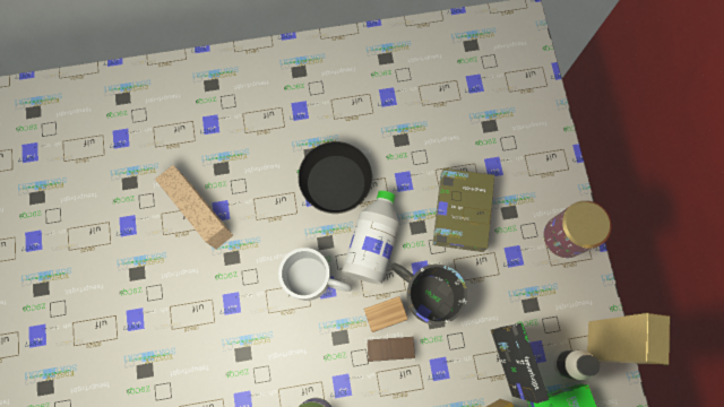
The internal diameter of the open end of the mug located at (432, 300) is 83 millimeters.
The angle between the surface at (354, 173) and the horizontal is 1°.
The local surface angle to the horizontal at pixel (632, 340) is 90°.
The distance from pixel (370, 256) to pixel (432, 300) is 136 millimeters.
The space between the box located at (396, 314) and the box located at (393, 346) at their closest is 11 millimeters.
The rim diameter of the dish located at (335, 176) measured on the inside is 122 millimeters.
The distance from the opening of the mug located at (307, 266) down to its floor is 63 millimeters.
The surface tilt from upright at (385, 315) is 90°.
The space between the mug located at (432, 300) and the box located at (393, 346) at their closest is 28 millimeters.
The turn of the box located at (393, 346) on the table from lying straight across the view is 4°.
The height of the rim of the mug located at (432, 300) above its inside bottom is 72 millimeters.
